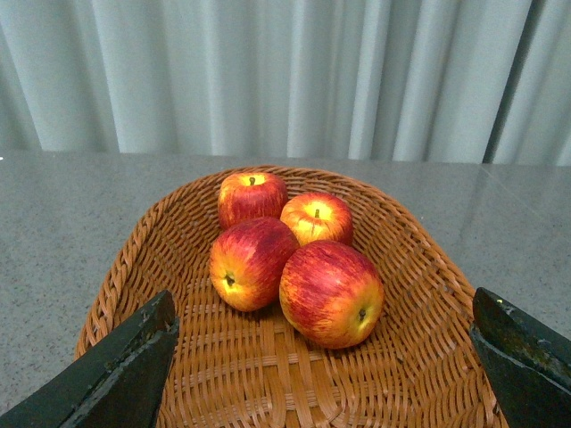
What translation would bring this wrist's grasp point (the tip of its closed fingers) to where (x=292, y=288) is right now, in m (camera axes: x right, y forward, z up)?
(-0.004, 0.133, -0.024)

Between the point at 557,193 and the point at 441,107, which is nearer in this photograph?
the point at 557,193

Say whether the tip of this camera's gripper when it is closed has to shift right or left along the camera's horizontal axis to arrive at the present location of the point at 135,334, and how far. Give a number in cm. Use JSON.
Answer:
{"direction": "left", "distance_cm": 4.1}

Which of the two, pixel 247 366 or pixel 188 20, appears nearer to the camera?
pixel 247 366

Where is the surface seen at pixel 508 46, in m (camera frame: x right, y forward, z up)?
(0.336, 0.531, 0.260)

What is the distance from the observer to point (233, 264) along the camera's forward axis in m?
0.256

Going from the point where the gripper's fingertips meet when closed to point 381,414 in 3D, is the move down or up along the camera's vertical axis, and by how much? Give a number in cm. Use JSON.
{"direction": "down", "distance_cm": 9.8}

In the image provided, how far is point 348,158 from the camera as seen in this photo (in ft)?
2.138

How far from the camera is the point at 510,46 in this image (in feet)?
1.740

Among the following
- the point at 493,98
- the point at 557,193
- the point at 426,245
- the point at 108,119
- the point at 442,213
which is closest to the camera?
the point at 426,245

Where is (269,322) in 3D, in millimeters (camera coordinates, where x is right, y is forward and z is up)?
(-12, 280, -81)

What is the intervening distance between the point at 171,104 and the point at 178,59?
3.06 inches

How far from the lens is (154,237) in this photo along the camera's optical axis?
0.300m

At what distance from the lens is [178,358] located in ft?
0.806

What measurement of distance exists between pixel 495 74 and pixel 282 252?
51.2 centimetres

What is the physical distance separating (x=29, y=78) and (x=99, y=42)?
13.5 cm

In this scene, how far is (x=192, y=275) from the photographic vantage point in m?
0.324

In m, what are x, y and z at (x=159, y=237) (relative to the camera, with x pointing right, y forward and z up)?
(-0.108, 0.306, -0.015)

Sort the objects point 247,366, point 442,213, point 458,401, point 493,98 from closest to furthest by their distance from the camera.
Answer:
1. point 458,401
2. point 247,366
3. point 442,213
4. point 493,98

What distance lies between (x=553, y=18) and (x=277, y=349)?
610mm

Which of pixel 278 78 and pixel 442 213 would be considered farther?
pixel 278 78

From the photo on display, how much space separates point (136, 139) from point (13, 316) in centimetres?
39.6

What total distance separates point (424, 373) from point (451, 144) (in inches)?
20.32

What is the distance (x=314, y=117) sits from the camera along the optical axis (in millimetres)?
620

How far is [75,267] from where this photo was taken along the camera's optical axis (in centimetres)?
34.8

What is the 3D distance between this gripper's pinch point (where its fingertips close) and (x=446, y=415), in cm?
15.0

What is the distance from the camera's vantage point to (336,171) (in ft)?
1.941
